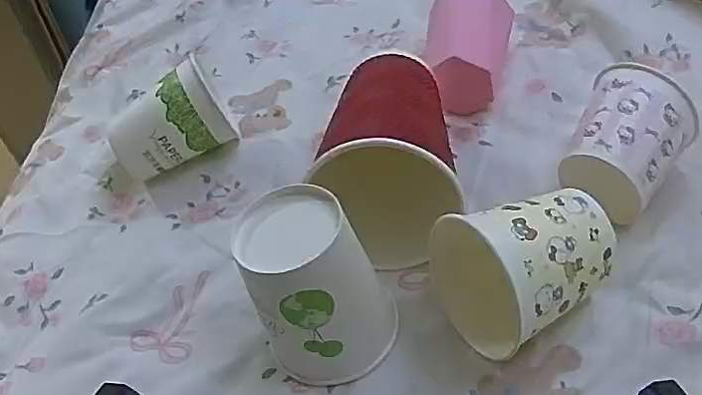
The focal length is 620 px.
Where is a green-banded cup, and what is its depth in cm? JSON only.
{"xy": [170, 133], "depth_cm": 40.3}
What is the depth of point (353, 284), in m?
0.273
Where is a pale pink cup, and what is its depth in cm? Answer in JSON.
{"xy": [633, 138], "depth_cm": 30.8}
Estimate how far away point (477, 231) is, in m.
0.258
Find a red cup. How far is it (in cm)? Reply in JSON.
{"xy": [389, 153], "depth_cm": 29.7}
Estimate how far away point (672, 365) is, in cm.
26.3
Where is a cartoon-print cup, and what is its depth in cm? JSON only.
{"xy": [524, 267], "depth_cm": 25.3}
